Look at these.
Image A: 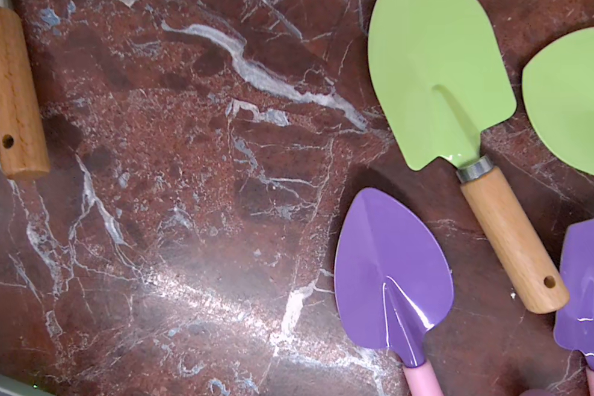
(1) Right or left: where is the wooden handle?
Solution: right
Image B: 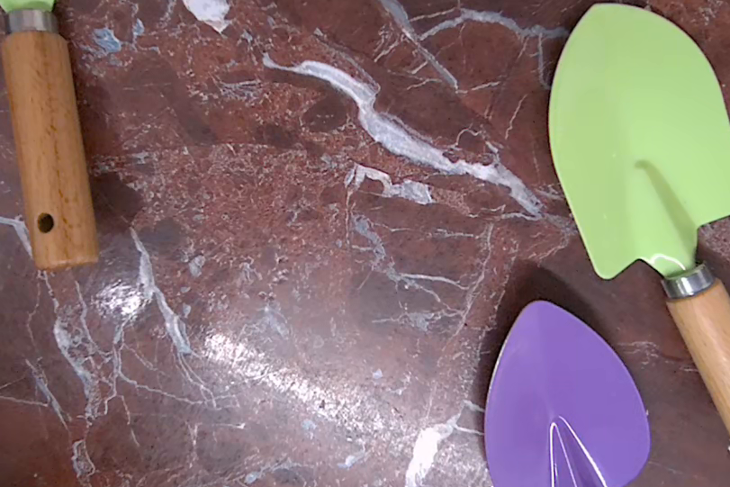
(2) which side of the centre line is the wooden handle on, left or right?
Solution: left
